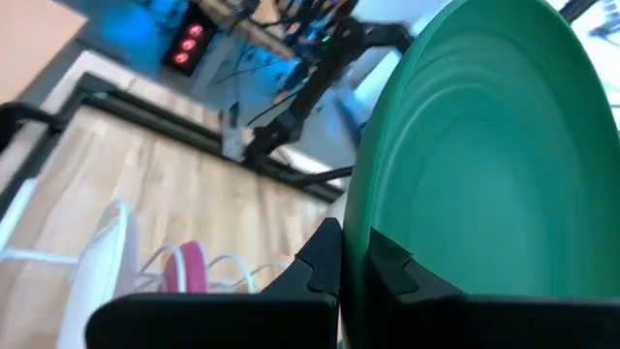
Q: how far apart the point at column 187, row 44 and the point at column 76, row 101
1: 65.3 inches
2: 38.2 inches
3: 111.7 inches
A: 1
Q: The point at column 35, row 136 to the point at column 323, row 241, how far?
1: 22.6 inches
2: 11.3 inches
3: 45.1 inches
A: 1
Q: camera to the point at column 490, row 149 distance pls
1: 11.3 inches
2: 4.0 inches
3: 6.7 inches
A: 3
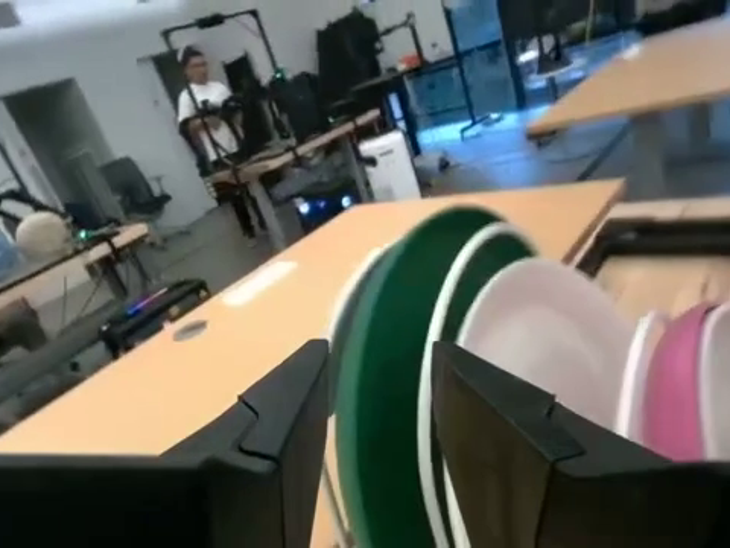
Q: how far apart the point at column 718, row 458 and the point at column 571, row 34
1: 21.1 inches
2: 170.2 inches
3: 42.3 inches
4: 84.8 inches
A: 2
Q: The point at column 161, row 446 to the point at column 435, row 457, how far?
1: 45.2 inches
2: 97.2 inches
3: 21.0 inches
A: 3
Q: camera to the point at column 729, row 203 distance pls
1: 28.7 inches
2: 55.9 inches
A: 1
